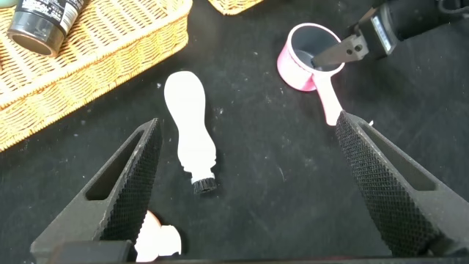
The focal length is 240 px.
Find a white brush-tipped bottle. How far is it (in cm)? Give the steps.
Pixel: (185, 94)
Opposite edges: (179, 72), (205, 190)
Size in pixels = √((205 - 179)² + (190 - 72)²) = 121 px
Physical size ≈ 14.7 cm
Distance = focal length × physical size / size in pixels = 240 × 14.7 / 121 = 29.2 cm
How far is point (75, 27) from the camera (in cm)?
31.0
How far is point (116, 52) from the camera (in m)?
0.26
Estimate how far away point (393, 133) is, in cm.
36.5
